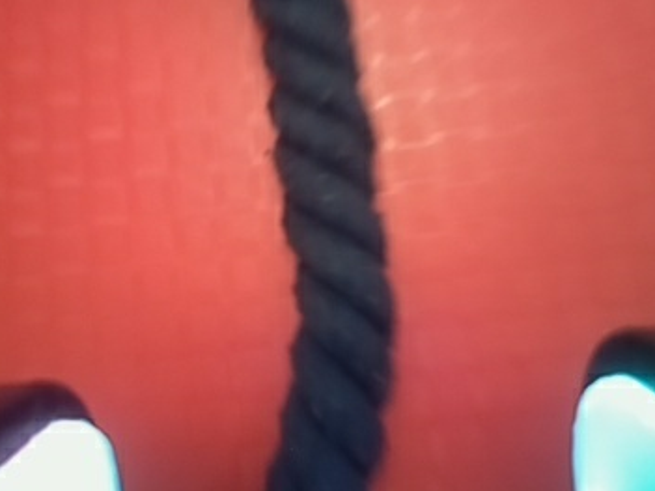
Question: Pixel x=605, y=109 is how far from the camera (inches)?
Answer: 4.2

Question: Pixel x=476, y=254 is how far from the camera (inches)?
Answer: 4.1

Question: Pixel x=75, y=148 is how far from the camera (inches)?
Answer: 4.3

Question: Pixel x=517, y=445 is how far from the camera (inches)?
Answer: 4.0

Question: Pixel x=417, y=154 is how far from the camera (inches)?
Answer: 4.2

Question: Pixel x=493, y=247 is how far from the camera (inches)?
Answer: 4.1

